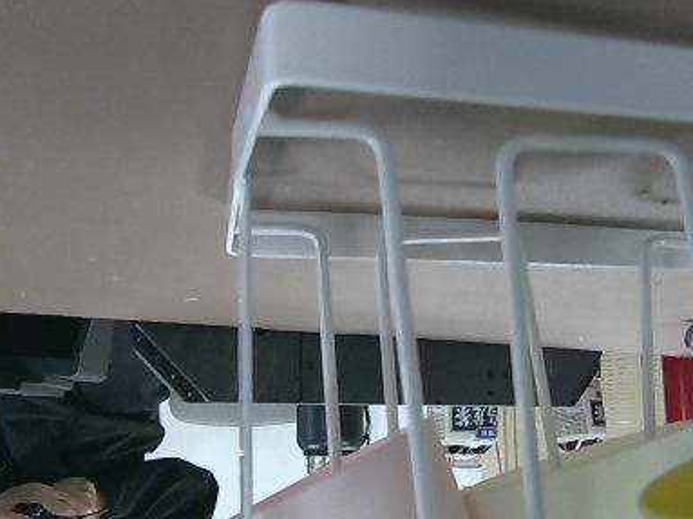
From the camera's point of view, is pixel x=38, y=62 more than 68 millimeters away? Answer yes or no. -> Yes
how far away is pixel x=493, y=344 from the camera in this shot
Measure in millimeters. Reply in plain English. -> Pixel x=493, y=344 appears at a camera distance of 635 millimeters.
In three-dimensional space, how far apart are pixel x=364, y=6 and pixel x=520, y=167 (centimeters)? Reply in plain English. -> Straight-line distance, pixel x=364, y=6 to pixel x=520, y=167: 9.3 centimeters.
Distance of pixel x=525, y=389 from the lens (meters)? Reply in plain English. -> Pixel x=525, y=389 is at a depth of 0.158 meters.
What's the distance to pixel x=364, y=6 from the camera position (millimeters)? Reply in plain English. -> Measured from the camera, pixel x=364, y=6 is 146 millimeters away.
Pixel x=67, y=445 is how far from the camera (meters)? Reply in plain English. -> The distance between the lens and pixel x=67, y=445 is 1.363 meters.
